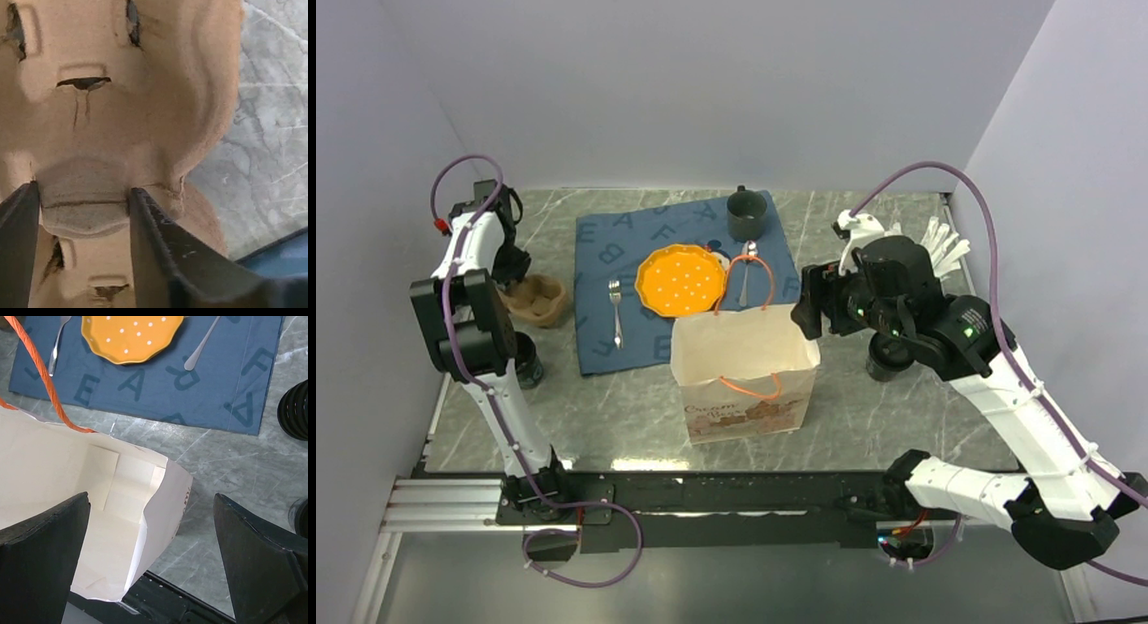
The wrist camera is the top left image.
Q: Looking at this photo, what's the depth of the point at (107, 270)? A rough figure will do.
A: 18 cm
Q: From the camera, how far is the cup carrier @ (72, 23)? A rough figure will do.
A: 16 cm
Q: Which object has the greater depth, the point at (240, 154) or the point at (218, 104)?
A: The point at (240, 154)
